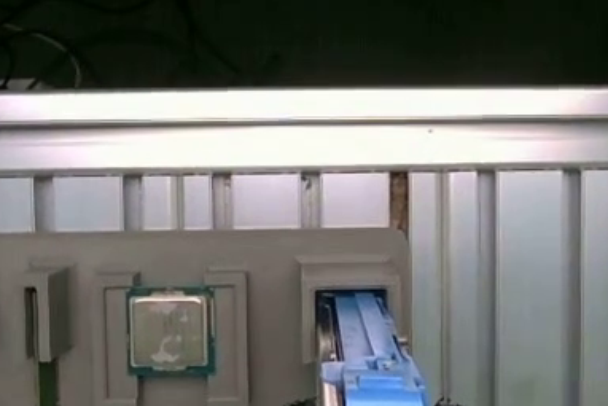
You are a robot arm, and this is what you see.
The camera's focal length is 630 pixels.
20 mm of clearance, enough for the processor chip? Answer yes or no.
no
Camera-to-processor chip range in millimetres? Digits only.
266
